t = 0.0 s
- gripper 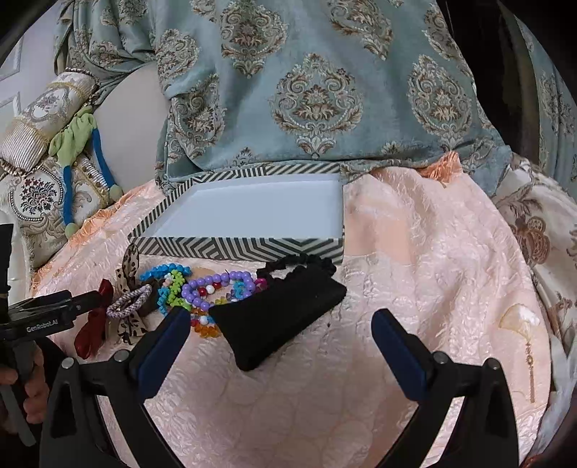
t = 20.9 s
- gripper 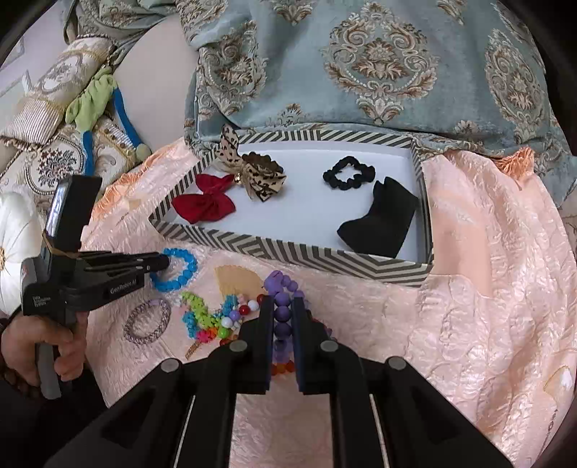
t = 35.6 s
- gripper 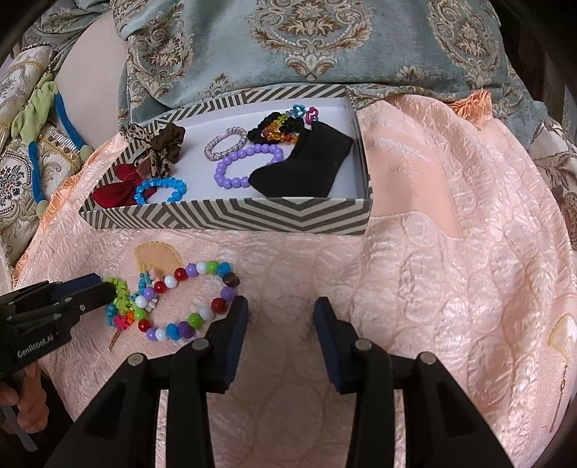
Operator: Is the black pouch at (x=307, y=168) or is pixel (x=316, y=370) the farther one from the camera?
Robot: the black pouch at (x=307, y=168)
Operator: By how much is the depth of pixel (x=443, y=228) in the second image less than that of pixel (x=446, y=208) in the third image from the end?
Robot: 2.2 inches
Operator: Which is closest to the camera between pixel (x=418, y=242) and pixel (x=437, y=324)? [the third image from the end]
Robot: pixel (x=437, y=324)
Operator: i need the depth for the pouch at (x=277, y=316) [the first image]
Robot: 6.2 inches
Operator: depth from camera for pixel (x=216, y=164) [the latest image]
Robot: 9.0 inches
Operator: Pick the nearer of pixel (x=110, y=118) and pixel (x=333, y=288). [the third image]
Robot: pixel (x=333, y=288)
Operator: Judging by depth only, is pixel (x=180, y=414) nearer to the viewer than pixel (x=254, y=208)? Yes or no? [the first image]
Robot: yes
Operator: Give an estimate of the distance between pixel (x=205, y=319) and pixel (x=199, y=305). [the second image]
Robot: 0.9 inches
